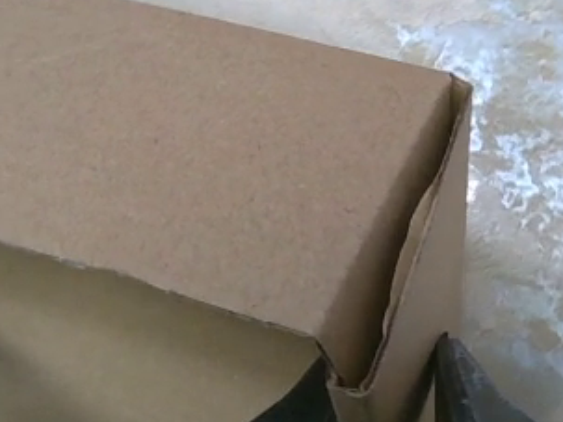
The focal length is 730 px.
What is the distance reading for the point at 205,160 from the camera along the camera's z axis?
0.329 ft

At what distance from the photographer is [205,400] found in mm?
190

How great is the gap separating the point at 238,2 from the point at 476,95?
2.98 inches

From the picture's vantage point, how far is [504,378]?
6.68 inches

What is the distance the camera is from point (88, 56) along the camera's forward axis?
114 mm

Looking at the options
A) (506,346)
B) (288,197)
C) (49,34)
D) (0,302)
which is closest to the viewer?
(288,197)

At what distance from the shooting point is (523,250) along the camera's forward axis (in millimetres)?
174

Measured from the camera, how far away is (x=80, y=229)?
9.7 cm

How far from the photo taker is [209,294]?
9.0 cm

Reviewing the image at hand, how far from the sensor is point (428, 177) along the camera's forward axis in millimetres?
103

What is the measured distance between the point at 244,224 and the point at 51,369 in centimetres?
13.4

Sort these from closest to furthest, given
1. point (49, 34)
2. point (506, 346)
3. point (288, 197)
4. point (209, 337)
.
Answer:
1. point (288, 197)
2. point (49, 34)
3. point (506, 346)
4. point (209, 337)

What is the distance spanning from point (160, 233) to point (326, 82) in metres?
0.031

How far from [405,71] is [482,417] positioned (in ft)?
0.162

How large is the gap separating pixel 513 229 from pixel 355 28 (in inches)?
2.78

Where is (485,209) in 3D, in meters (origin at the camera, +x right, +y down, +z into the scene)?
(0.051, -0.001, 0.179)

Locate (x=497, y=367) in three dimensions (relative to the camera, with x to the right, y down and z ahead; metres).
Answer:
(0.052, 0.038, 0.171)

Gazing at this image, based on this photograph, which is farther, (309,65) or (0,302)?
(0,302)

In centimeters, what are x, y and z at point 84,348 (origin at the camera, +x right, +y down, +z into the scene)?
(-5.2, 3.7, 20.5)

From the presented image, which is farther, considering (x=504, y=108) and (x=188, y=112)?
(x=504, y=108)

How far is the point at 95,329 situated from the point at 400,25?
0.380 feet

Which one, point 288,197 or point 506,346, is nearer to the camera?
point 288,197

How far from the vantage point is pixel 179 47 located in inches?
4.42
